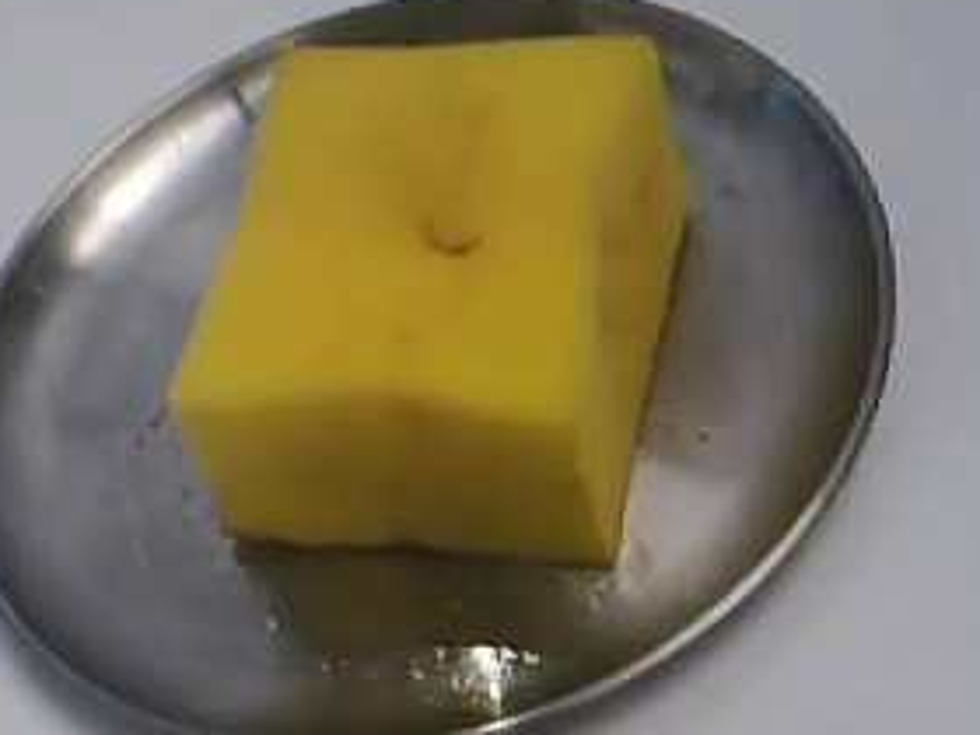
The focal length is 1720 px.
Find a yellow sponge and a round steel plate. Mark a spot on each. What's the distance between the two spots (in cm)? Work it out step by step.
Yellow sponge: at (442, 292), depth ≈ 41.4 cm
Round steel plate: at (775, 379), depth ≈ 44.7 cm
Gap across the image ≈ 8.9 cm
Depth gap = 44.7 - 41.4 = 3.3 cm
Straight-line distance = sqrt(gap across the image^2 + depth gap^2) = sqrt(8.9^2 + 3.3^2) = 9.5 cm
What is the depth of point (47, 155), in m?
0.580
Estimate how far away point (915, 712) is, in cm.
39.2
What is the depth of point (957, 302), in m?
0.452
